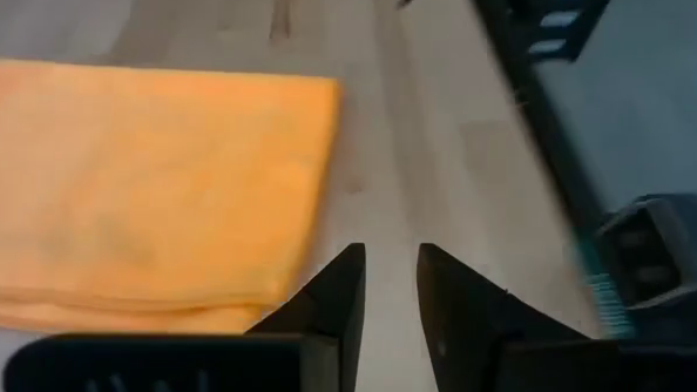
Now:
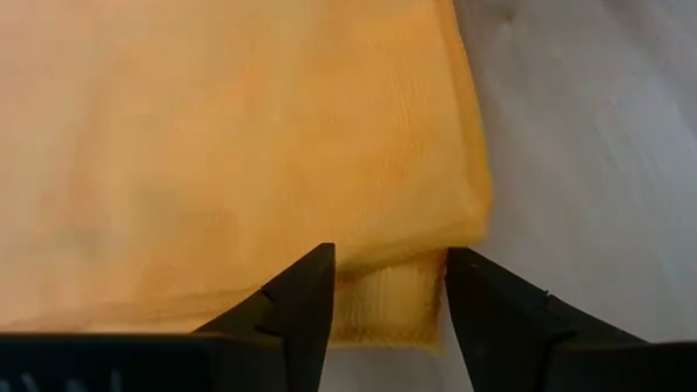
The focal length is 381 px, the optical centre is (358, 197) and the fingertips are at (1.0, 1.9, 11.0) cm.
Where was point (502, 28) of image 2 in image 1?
[349, 196]
